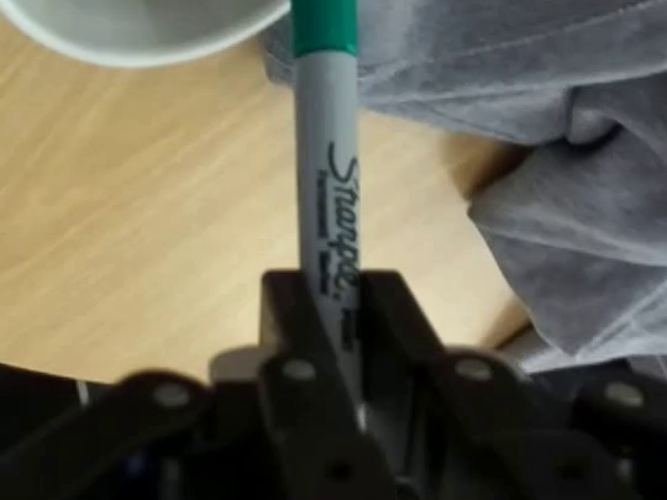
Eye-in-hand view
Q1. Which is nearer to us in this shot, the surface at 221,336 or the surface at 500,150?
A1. The surface at 500,150.

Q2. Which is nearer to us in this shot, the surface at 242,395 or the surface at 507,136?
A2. The surface at 242,395.

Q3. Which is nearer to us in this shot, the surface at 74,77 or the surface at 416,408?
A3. The surface at 416,408.

